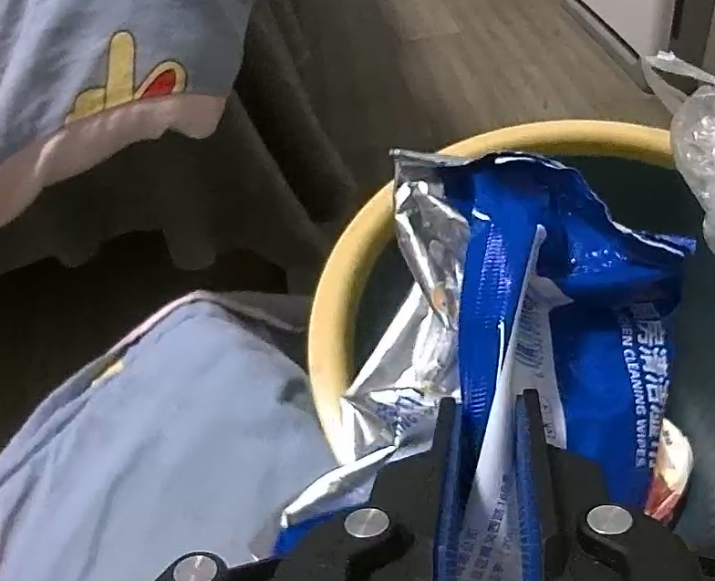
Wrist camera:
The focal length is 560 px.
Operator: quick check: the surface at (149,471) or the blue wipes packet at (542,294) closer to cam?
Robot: blue wipes packet at (542,294)
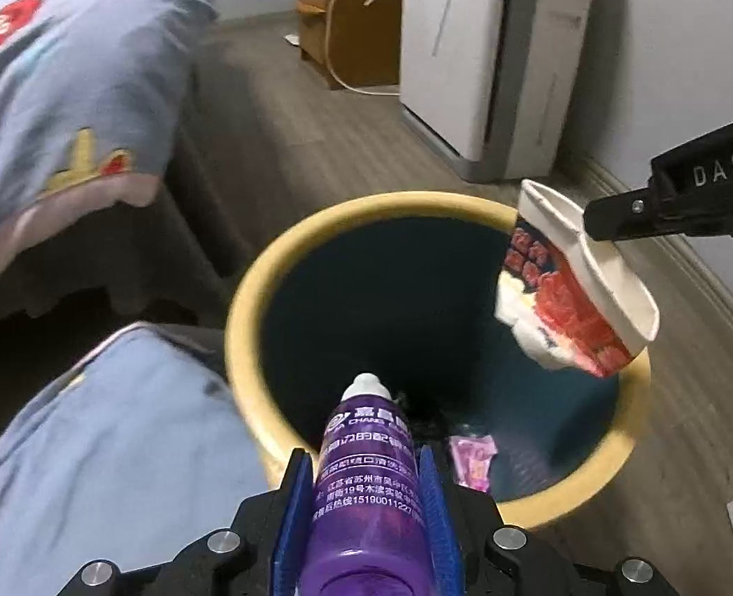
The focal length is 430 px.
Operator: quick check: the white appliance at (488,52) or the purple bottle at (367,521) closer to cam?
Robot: purple bottle
